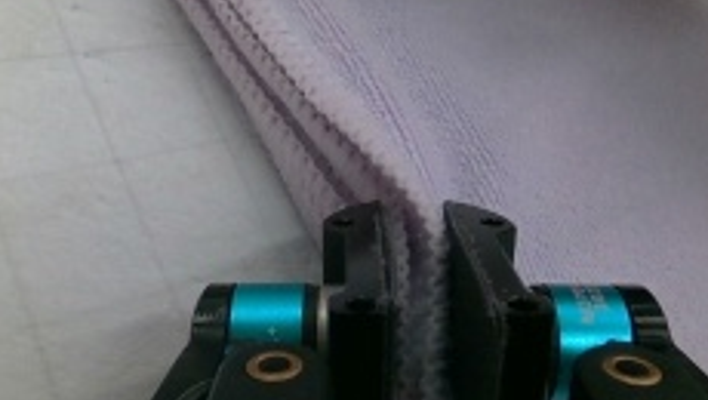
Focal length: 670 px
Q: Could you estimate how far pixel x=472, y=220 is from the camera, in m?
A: 0.092 m
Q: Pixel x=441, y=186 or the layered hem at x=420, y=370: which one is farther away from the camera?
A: pixel x=441, y=186
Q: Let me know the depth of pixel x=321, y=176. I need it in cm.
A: 10.1 cm
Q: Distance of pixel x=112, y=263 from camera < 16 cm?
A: yes
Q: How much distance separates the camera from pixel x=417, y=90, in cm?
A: 13.4 cm
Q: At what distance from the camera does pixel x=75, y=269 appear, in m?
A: 0.097 m
